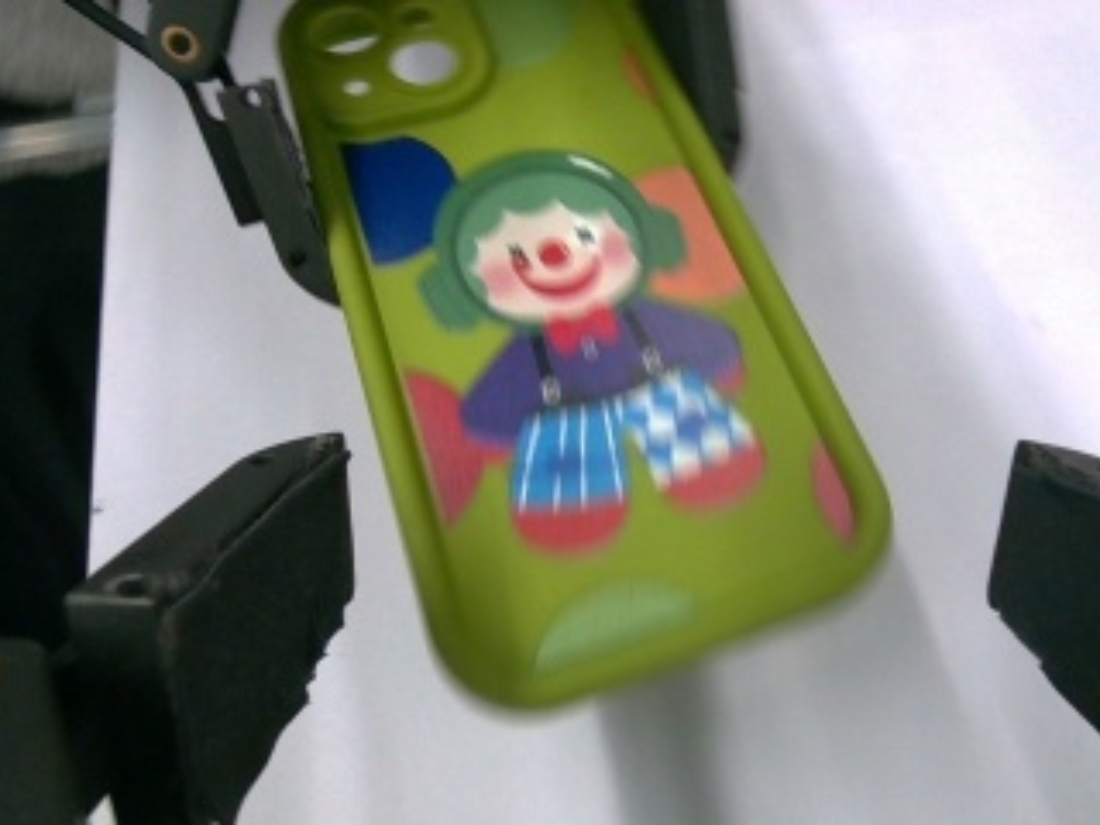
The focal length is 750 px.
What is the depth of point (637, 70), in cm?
15.0
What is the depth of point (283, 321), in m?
0.206
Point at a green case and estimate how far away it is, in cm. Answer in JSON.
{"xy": [641, 496], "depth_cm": 11.6}
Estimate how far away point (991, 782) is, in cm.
16.1
